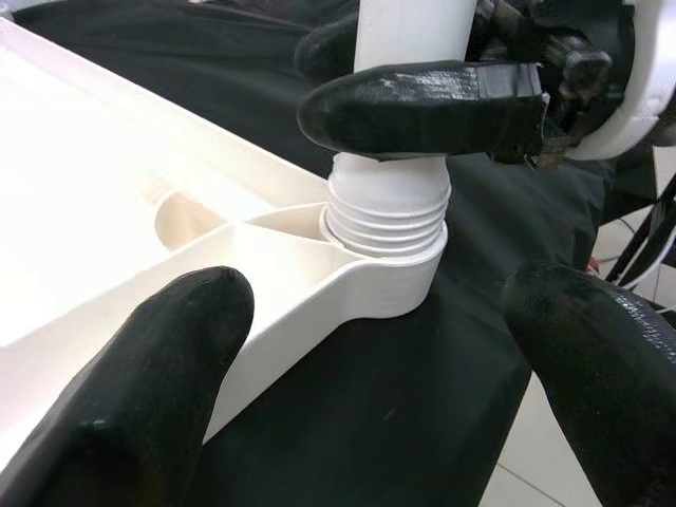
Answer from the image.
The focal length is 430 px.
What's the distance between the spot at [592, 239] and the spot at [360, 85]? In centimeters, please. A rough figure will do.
22
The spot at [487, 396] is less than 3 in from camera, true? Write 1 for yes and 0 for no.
0
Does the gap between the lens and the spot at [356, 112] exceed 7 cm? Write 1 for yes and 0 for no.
1
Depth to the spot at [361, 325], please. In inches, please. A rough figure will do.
8
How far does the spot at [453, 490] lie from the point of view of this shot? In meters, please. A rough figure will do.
0.15
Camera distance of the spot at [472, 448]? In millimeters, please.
158
